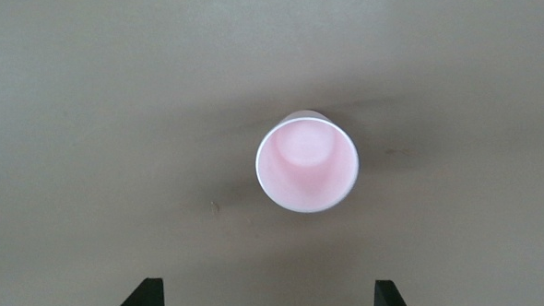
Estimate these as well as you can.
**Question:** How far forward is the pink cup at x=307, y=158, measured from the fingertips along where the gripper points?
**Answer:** That'd be 19 cm.

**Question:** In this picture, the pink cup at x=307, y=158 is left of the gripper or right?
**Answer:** From what I can see, right.

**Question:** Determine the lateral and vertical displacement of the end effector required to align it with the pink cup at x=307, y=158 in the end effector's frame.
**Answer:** Shift 2 cm right and 4 cm up.

